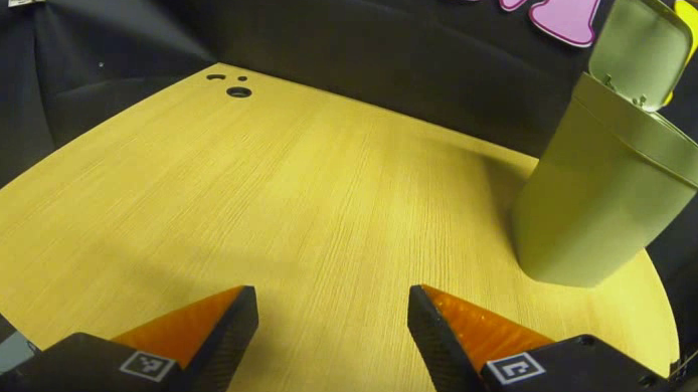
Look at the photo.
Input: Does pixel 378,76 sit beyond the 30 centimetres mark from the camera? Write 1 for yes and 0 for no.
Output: 1
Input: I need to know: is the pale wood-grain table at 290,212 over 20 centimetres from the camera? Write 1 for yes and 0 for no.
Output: 1
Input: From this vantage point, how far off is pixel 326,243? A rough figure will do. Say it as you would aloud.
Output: thirty-nine centimetres
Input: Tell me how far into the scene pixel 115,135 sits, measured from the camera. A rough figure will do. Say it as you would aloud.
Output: forty-two centimetres
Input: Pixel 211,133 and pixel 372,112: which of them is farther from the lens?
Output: pixel 372,112
